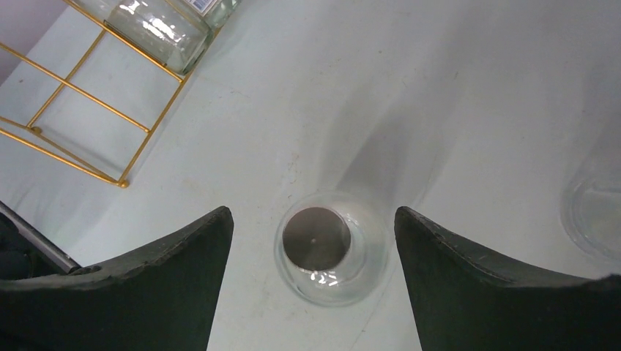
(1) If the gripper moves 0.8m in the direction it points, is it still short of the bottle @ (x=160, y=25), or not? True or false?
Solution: false
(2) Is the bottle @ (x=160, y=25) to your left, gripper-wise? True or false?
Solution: true
